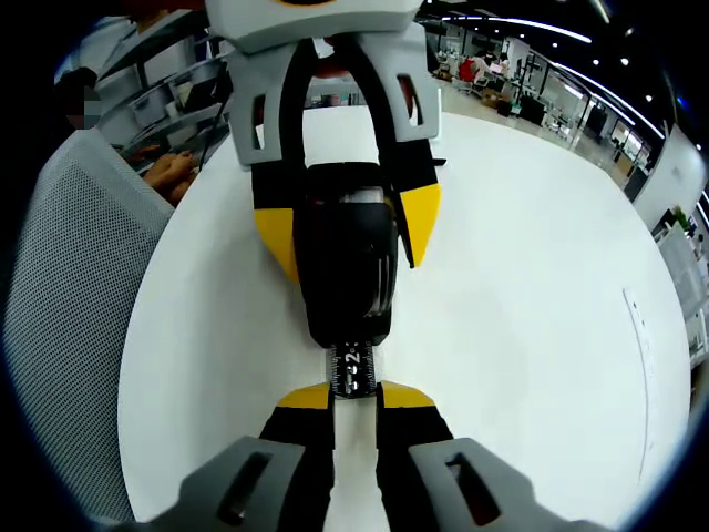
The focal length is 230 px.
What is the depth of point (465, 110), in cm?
255.5
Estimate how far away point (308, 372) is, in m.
0.128
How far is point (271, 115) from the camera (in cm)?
8.4
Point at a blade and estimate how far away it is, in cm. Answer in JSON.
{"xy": [352, 367], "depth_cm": 12.0}
